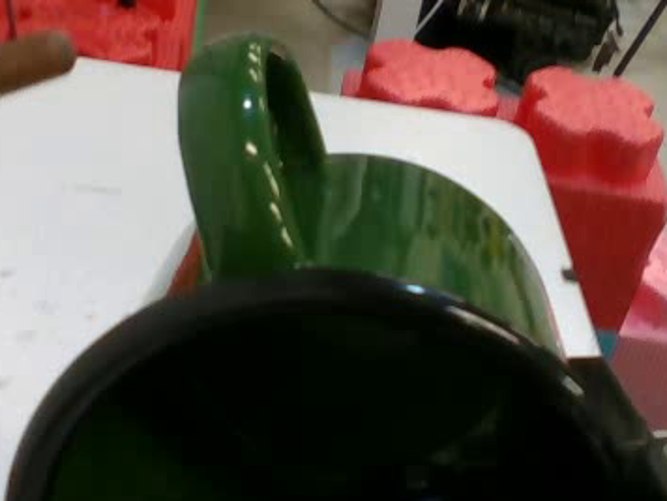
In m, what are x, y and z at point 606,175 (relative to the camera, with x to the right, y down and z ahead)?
(0.241, -0.066, 0.994)

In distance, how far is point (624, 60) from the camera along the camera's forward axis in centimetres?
227.1

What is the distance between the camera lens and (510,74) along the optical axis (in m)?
2.166

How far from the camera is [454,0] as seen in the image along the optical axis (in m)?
2.120

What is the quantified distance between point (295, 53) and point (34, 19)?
4.000 feet

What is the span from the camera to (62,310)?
2.004ft

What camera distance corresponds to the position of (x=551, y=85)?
1022 millimetres

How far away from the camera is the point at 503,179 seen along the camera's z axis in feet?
2.612

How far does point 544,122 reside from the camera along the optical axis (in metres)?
0.983

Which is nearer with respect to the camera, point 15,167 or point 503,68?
point 15,167

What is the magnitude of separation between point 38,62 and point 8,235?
0.478 m

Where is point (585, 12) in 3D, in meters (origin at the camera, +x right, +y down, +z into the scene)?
(0.482, -0.456, 2.151)

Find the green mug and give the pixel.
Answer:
[381,246]

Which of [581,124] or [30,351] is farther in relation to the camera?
[581,124]

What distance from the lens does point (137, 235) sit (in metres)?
0.676

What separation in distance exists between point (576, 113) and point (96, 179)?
0.460m

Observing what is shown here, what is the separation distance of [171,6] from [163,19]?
0.019 meters

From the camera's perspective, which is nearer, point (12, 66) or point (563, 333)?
point (12, 66)
